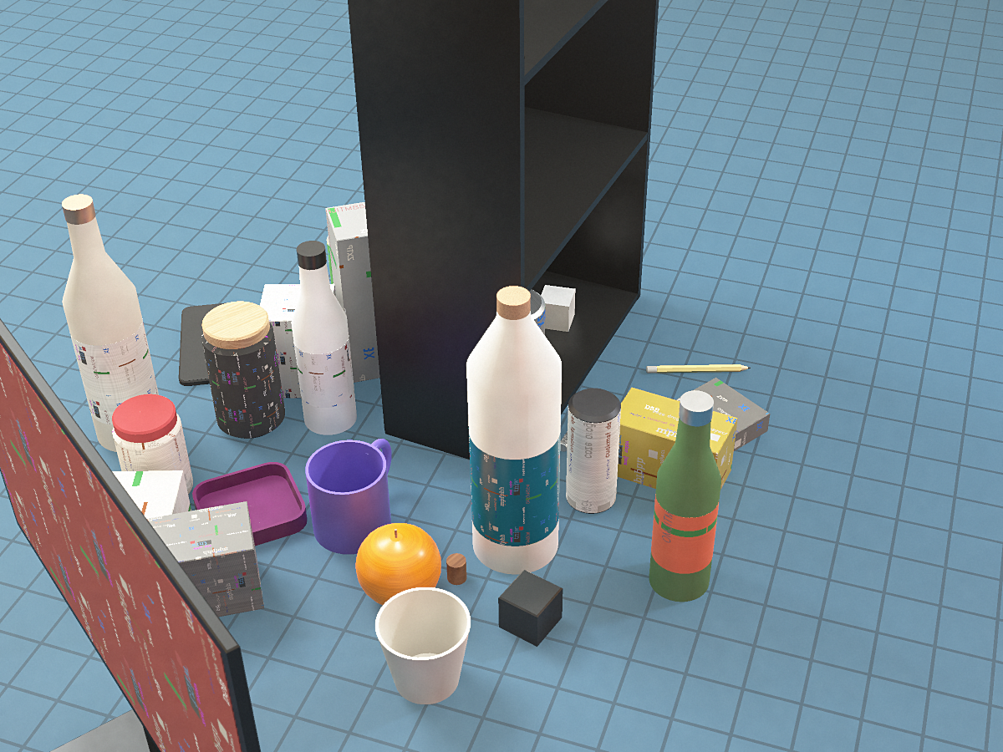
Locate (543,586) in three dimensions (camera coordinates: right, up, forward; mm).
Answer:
(40, -200, 1305)

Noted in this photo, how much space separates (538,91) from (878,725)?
2.685ft

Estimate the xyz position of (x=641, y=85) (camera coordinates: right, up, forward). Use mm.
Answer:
(160, 331, 1565)

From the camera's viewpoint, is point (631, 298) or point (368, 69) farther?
point (631, 298)

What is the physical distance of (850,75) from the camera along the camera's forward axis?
222.9 centimetres

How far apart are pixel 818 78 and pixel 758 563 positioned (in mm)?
1101

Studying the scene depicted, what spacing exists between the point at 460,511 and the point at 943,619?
19.48 inches

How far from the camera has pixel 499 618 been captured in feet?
4.31

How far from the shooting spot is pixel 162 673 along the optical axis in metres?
0.90

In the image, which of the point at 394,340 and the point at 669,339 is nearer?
the point at 394,340

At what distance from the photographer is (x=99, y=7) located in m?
2.48

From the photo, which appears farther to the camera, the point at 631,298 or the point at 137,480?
the point at 631,298

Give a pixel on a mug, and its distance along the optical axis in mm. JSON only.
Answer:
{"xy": [352, 510], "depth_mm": 1364}

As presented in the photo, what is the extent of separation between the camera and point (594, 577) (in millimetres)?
1373

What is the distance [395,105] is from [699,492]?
454 millimetres

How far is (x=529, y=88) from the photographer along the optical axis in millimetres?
1632

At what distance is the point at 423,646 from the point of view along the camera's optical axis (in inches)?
50.80

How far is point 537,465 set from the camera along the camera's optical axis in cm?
129.3

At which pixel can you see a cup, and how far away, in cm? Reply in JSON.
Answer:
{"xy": [424, 635], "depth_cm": 128.4}
